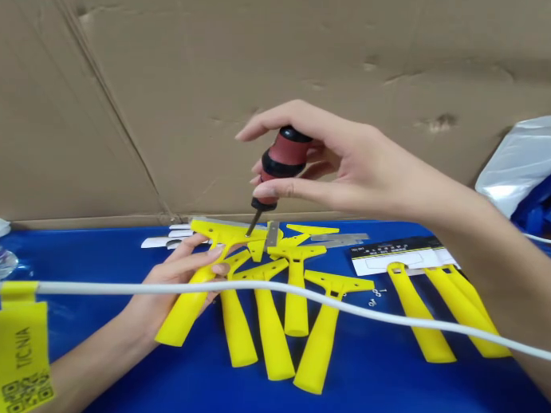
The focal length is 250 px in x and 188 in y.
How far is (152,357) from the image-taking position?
24.6cm

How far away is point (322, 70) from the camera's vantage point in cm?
31.4

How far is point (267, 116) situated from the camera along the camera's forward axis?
16.8cm

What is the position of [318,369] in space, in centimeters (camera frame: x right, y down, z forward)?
(4.4, 22.2, 24.8)

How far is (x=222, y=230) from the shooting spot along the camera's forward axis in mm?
323

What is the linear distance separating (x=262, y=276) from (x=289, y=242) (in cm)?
10.7

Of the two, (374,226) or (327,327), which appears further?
(374,226)

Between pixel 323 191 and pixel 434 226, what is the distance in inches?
3.28

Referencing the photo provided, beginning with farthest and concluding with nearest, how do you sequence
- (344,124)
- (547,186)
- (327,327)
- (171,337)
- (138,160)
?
1. (547,186)
2. (138,160)
3. (327,327)
4. (171,337)
5. (344,124)

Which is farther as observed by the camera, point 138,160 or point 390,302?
point 138,160

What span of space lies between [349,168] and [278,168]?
5.5 cm

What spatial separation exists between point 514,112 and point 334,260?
0.365m

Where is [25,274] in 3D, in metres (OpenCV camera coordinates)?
(-0.430, 0.154, 0.400)

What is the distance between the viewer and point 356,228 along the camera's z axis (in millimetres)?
489

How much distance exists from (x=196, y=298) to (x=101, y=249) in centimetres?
28.3

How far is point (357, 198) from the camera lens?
17.5cm

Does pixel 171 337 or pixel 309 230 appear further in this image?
pixel 309 230

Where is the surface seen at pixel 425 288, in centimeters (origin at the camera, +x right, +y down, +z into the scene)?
(21.3, 15.5, 36.0)

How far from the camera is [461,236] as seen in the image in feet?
0.590

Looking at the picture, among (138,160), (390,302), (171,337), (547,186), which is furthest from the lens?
(547,186)

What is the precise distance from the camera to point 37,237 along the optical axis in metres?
0.504

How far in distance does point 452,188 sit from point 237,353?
29.1 centimetres

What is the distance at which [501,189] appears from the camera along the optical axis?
18.09 inches
